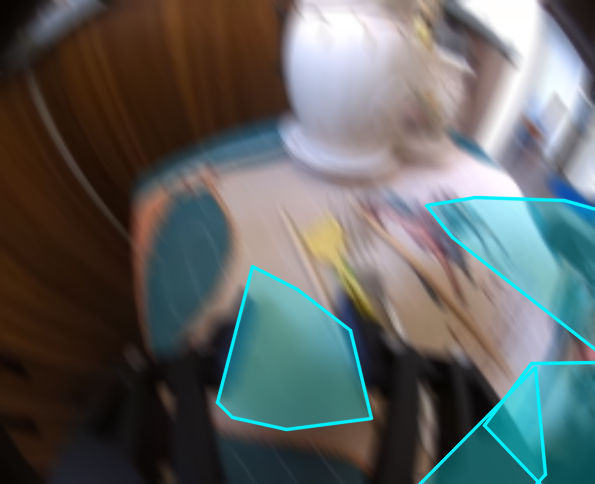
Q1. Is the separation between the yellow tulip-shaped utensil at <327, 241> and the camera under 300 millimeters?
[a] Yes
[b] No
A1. [a]

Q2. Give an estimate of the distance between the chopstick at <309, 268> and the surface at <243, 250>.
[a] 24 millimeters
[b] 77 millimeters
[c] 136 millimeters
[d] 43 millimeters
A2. [d]

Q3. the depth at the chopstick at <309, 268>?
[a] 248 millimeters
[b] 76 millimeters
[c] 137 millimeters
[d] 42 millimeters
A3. [c]

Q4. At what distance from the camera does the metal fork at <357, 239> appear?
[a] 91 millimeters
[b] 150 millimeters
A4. [b]

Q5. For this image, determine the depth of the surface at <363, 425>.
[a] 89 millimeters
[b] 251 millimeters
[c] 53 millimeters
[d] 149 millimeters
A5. [a]

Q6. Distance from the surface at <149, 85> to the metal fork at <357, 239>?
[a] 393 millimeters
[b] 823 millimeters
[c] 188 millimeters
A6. [a]

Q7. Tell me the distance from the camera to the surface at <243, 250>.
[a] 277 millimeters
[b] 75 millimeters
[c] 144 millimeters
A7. [c]

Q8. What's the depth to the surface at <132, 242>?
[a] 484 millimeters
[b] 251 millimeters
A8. [a]

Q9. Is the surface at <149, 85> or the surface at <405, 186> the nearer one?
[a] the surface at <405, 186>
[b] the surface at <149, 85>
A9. [a]

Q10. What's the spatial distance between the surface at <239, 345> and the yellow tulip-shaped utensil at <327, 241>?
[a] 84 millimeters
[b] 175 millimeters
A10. [a]

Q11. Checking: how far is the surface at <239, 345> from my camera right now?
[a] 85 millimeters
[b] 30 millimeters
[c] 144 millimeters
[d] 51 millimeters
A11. [a]

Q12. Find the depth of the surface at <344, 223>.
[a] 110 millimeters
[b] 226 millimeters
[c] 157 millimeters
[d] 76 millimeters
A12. [c]

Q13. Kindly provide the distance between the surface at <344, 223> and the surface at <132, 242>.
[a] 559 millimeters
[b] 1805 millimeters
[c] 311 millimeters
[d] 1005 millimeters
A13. [a]

